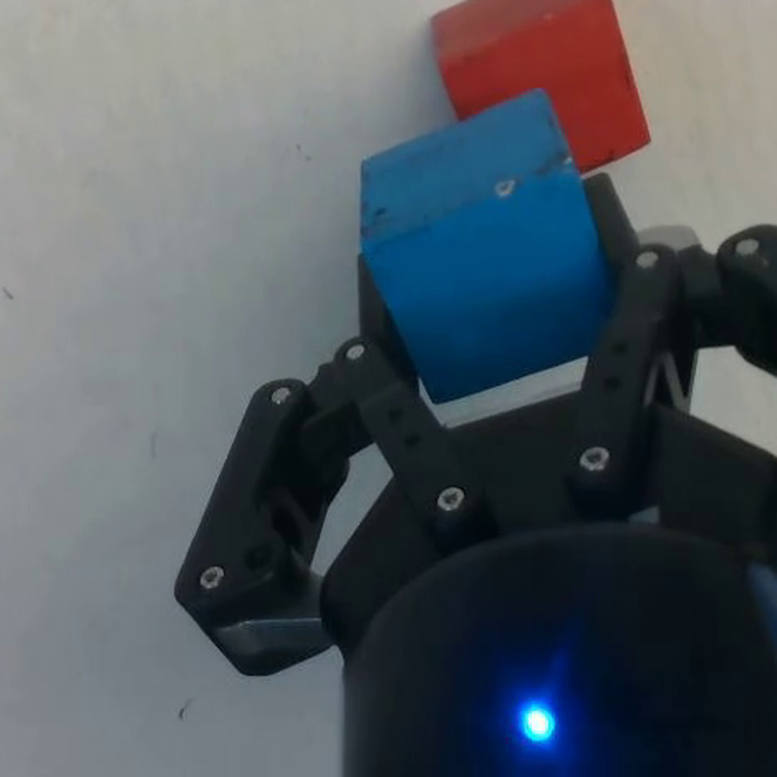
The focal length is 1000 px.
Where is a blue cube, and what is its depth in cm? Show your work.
Location: (489, 270)
Edge pixels: (380, 293), (588, 211)
Span in pixels = √((588 − 380)² + (293 − 211)²) = 224 px
Real span ≈ 4.4 cm
Depth = focal length × real span ÷ span in pixels = 1000 × 4.4 ÷ 224 = 19.6 cm
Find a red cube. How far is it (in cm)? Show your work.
Location: (517, 38)
Edge pixels: (453, 102), (627, 54)
Span in pixels = √((627 − 453)² + (102 − 54)²) = 180 px
Real span ≈ 5.0 cm
Depth = focal length × real span ÷ span in pixels = 1000 × 5.0 ÷ 180 = 27.8 cm
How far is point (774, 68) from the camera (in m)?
0.333
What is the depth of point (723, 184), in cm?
35.6
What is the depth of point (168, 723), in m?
0.532
